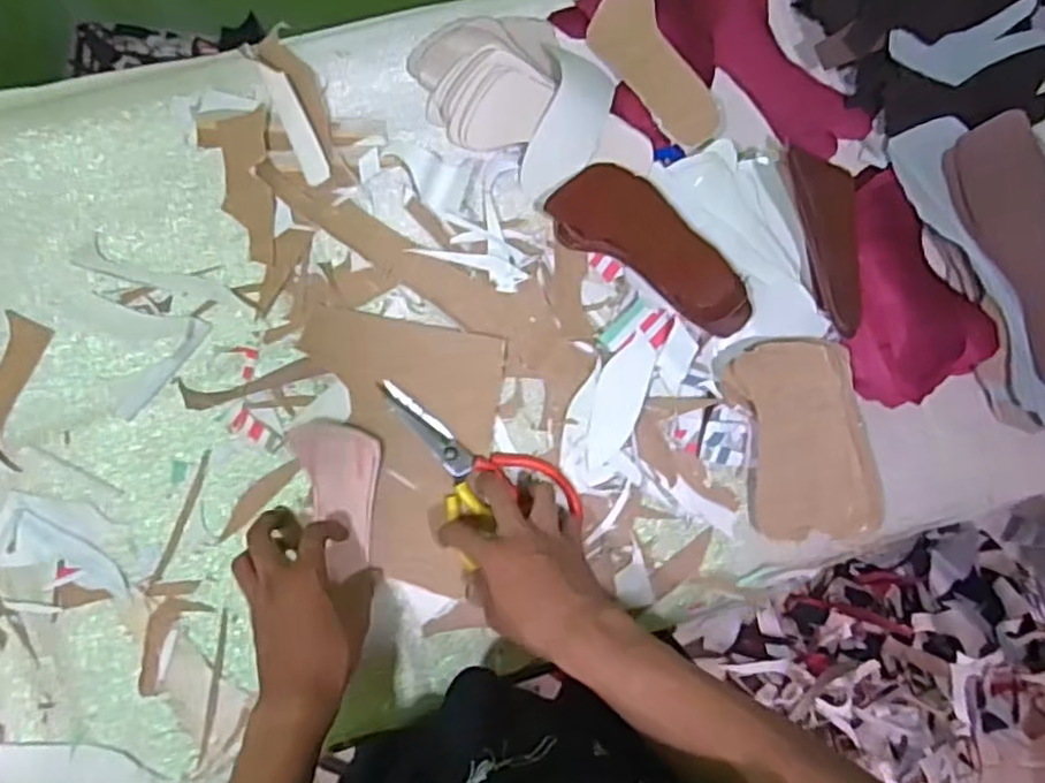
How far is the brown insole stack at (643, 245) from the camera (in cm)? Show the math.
Edge pixels: (553, 192), (751, 312)
Actual size ≈ 20.7 cm
Size in the image = sqrt((751 - 553)^2 + (312 - 192)^2) = 232 px
Focal length ≈ 740 px
Depth = focal length * actual size / size in the image = 740 * 20.7 / 232 = 66.0 cm
